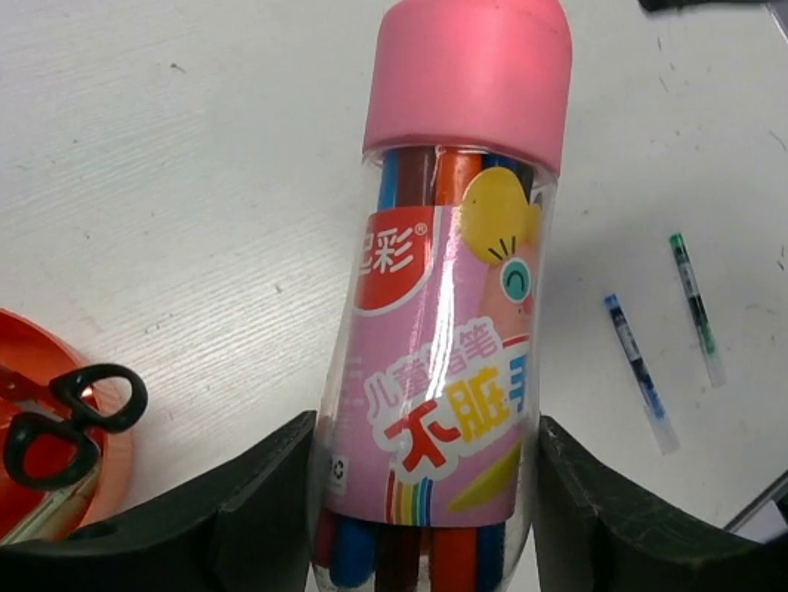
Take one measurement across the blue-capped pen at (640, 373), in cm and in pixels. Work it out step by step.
Real size ≈ 14.4 cm
Edges: (609, 294), (671, 451)
Size in pixels = √((671 - 609)² + (451 - 294)²) = 169 px
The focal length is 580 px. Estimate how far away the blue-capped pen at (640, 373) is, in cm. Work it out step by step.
Depth = focal length · real size / size in pixels = 580 · 14.4 / 169 = 49.4 cm
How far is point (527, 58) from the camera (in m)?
0.11
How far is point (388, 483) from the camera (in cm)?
10.6
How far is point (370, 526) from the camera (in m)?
0.11
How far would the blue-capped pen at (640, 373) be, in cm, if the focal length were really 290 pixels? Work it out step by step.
Depth = focal length · real size / size in pixels = 290 · 14.4 / 169 = 24.7 cm
